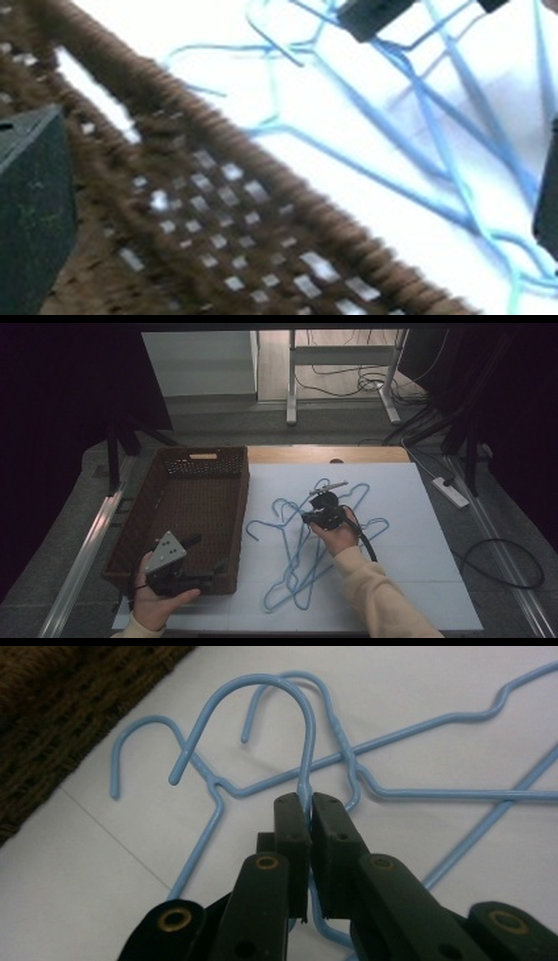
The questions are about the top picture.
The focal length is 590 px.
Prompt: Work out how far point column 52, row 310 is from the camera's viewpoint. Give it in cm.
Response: Maybe 24.9 cm.

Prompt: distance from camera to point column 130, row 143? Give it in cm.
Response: It's about 24.1 cm away.

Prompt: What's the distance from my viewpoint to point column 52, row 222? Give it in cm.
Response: The depth is 9.1 cm.

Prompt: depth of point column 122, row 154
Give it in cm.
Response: Looks like 24.1 cm.

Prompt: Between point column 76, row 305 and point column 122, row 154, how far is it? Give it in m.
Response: Around 0.071 m, point to point.

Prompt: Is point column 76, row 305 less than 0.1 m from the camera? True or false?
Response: False

